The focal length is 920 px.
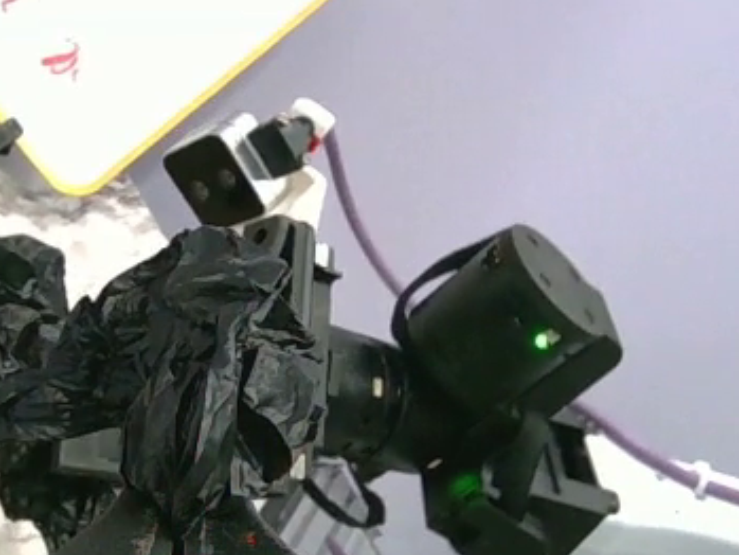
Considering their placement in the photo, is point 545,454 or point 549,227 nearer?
point 545,454

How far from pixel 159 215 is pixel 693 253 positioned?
1.508ft

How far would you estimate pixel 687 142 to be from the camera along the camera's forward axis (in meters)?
0.760

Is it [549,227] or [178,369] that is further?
[549,227]

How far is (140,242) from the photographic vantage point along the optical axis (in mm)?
775

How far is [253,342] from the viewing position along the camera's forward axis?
126 mm

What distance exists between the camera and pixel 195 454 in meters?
0.110

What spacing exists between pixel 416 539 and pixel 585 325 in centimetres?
55.5

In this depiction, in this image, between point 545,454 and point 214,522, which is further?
point 545,454

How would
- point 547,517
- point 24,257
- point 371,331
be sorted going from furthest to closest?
point 371,331, point 547,517, point 24,257

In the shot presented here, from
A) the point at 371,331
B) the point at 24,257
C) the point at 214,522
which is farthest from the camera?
the point at 371,331

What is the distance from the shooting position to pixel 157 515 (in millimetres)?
104

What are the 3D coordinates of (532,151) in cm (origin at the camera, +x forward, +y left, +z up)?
(78.6, -13.0, 10.2)

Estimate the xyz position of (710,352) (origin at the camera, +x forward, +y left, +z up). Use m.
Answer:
(0.793, -0.275, -0.063)

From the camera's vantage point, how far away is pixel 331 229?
2.733 feet

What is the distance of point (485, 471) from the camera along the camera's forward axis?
0.409 metres

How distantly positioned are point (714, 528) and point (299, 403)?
15.21 inches

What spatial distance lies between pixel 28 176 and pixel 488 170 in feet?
1.230

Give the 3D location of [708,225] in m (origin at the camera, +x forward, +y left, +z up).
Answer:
(0.770, -0.263, 0.039)

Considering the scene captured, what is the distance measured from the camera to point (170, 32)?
0.670 m

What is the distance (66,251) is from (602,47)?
0.443 meters

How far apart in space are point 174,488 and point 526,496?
12.59 inches

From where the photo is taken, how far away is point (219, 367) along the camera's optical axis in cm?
11.8
